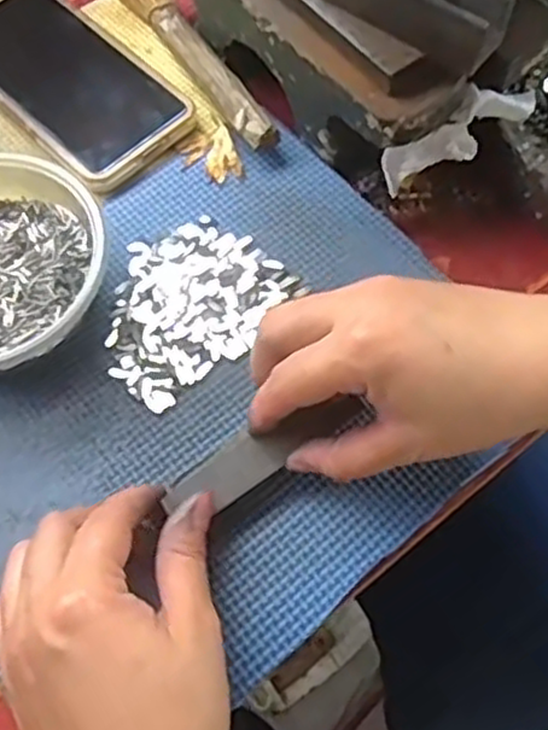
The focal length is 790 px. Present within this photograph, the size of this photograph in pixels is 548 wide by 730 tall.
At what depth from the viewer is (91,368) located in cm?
37.8

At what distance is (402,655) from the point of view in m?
0.519

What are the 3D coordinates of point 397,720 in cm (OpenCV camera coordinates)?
(8.0, 22.9, 51.9)

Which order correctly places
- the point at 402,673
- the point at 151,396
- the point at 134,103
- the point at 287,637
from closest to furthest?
the point at 287,637
the point at 151,396
the point at 134,103
the point at 402,673

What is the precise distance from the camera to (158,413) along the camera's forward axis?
0.367 m

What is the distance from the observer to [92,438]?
364mm

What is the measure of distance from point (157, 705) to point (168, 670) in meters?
0.011

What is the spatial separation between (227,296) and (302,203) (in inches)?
2.84

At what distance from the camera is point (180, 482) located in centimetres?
35.7

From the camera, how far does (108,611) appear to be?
272 mm

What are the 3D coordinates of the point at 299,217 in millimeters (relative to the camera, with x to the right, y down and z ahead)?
(14, -79, 416)

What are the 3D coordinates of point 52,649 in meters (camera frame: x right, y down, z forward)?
(-0.075, 0.096, 0.269)

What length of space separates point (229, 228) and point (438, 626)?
27.8 centimetres

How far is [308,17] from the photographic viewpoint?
1.254ft

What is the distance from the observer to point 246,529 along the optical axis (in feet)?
1.140

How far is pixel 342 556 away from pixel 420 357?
4.37 inches

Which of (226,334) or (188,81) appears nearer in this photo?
(226,334)

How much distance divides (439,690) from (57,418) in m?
0.293

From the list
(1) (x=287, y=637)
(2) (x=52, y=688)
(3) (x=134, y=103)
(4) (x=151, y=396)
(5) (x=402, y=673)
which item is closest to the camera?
(2) (x=52, y=688)

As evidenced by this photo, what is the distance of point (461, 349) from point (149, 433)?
153 millimetres

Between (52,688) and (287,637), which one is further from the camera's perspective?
(287,637)

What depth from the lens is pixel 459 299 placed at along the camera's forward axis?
300 mm

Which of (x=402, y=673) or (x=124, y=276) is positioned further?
(x=402, y=673)
